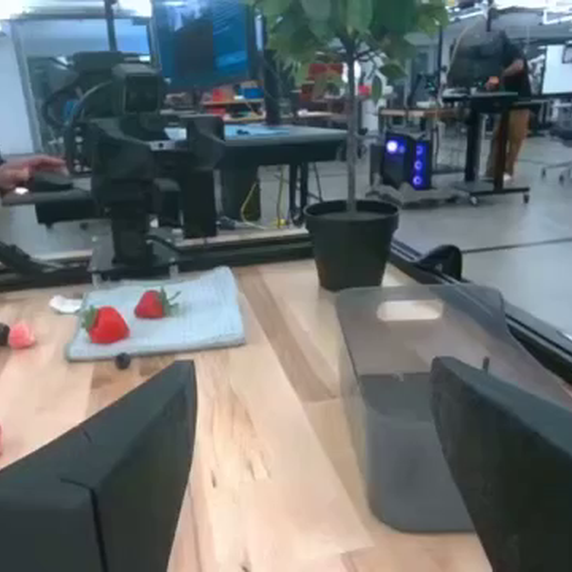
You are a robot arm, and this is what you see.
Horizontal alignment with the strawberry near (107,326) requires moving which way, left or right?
Left.

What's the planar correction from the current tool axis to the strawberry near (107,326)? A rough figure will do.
17cm to the left; 16cm down.

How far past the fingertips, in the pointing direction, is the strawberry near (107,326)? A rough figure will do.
37cm.

